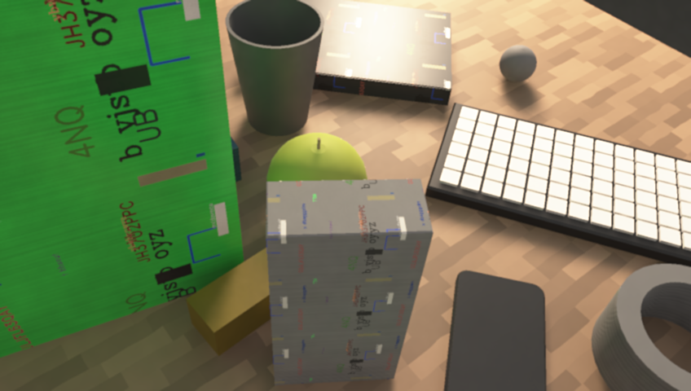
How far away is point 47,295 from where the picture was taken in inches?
15.27

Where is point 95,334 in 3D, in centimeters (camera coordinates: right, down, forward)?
(-17.9, 10.0, 42.8)

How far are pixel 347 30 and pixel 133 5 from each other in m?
0.42

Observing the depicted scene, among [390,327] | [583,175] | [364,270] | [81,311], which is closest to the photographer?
[364,270]

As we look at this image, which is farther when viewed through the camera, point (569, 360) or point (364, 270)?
point (569, 360)

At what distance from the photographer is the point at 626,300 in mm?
417

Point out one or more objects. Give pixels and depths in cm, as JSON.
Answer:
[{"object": "cup", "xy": [275, 68], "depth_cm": 51.1}, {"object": "box", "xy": [343, 275], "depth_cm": 31.9}, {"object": "book", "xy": [385, 51], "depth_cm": 65.3}, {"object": "keyboard", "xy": [565, 183], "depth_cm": 53.7}]

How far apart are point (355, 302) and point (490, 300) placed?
0.16m

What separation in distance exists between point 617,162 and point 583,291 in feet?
0.49

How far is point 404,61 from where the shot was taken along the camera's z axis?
25.30 inches

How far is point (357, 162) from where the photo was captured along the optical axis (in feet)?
1.55

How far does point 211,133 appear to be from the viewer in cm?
35.3

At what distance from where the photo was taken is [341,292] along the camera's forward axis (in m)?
0.33

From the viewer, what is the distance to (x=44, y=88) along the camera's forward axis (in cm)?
28.8

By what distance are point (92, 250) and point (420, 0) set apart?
555mm

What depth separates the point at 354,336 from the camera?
0.37 m

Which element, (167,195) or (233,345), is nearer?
(167,195)

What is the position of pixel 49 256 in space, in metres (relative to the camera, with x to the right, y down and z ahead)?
(-0.181, 0.037, 0.365)
